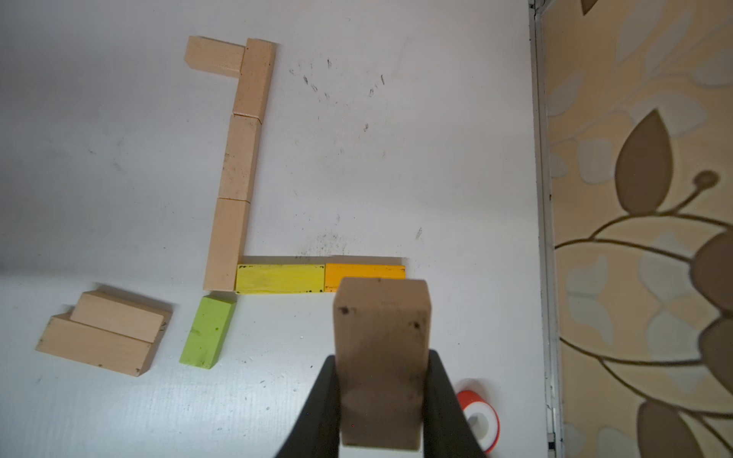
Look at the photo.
Input: Can you estimate how long the yellow plank near x=260, y=279 is in cm?
Output: 9.2cm
Input: Please report the distance between the lens and the yellow plank near x=260, y=279. Use cm.
Output: 27.6cm
